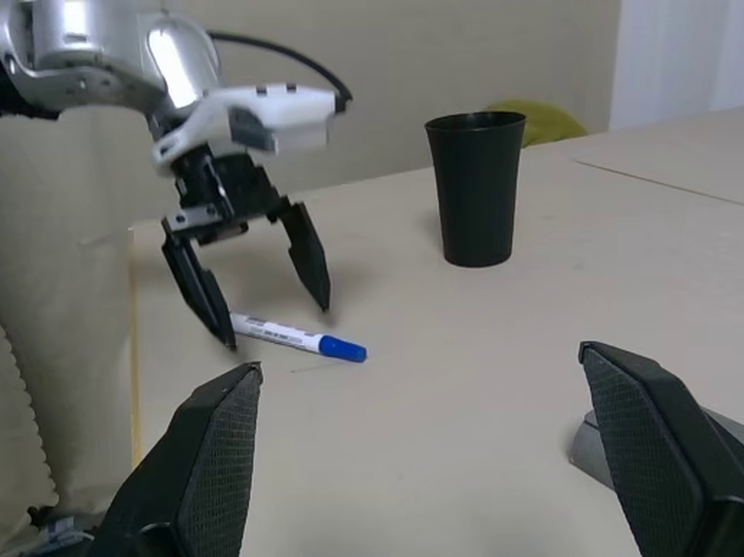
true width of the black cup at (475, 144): 6.7 centimetres.
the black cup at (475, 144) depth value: 45.9 centimetres.
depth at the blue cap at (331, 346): 40.0 centimetres.
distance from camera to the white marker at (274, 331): 43.0 centimetres.
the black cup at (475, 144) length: 13.7 centimetres.
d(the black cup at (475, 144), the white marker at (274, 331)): 22.1 centimetres.
